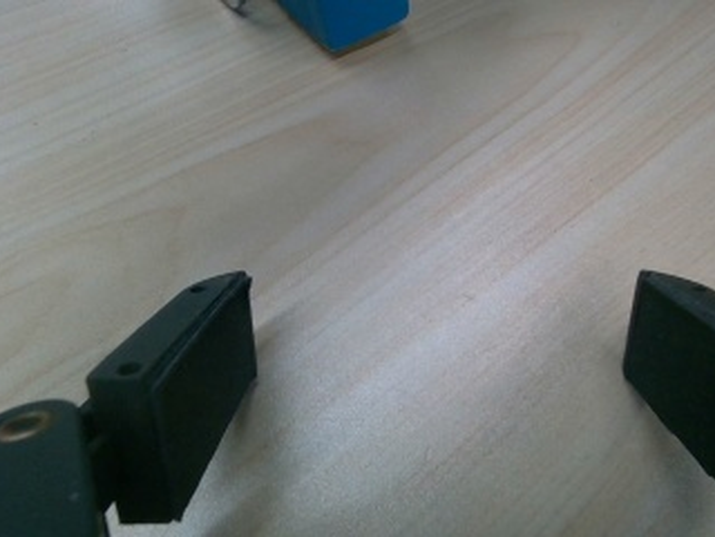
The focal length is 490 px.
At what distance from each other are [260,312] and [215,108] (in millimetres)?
68

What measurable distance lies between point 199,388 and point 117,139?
0.097 m

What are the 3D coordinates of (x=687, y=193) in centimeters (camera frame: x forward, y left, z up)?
(12.2, -8.7, 2.0)

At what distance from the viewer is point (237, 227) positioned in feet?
0.407

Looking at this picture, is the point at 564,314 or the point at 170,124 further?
the point at 170,124

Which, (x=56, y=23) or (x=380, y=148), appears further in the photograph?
(x=56, y=23)

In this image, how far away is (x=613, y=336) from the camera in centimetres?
10.4

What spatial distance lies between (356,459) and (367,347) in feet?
0.076

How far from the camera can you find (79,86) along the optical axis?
0.498ft

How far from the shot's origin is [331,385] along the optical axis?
103mm

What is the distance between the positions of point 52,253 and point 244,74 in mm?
74

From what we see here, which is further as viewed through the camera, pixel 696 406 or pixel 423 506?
pixel 423 506

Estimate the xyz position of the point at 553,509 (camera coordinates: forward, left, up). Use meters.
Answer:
(0.089, -0.037, -0.046)

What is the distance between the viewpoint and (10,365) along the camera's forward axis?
0.360 feet

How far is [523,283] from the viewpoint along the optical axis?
11.2 centimetres

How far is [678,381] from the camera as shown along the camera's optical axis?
0.235ft

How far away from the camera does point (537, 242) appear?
0.384 feet

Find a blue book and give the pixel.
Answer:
(345,19)
